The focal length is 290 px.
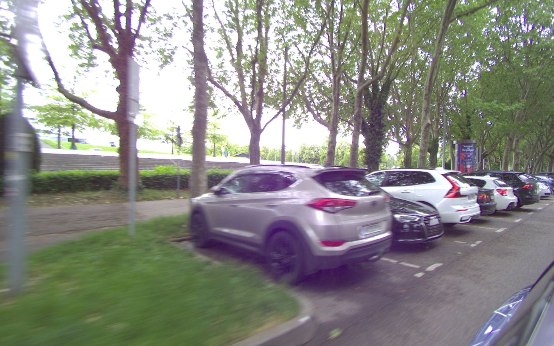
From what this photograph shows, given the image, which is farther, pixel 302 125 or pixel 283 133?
pixel 302 125

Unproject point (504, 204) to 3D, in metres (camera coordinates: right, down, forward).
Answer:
(8.24, 1.18, 10.20)

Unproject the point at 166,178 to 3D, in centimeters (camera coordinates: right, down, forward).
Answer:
(-553, 46, 1489)

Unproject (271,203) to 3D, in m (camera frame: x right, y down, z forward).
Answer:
(-0.03, 0.49, 4.30)

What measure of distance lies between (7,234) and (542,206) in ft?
63.0

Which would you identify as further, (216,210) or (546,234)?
(546,234)

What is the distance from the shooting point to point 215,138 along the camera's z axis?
4822cm

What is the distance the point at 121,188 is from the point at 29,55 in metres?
10.9

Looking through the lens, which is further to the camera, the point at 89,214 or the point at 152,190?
the point at 152,190

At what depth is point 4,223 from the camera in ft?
24.2

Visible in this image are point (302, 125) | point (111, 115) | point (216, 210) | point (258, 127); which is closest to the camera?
point (216, 210)

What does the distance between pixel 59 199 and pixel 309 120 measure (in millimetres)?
25759

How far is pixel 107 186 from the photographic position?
13.4 meters

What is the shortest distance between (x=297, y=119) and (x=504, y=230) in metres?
24.9

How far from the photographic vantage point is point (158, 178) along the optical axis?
1475cm

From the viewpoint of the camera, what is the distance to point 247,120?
17380 millimetres

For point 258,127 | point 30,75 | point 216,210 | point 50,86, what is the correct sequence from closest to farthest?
point 30,75, point 50,86, point 216,210, point 258,127

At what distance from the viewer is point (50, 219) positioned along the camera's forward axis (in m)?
8.03

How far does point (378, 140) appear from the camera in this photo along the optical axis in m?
25.8

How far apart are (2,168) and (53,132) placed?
105 feet

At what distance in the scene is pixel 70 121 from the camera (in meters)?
27.8

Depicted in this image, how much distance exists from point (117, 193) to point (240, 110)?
331 inches

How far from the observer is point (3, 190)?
10957mm
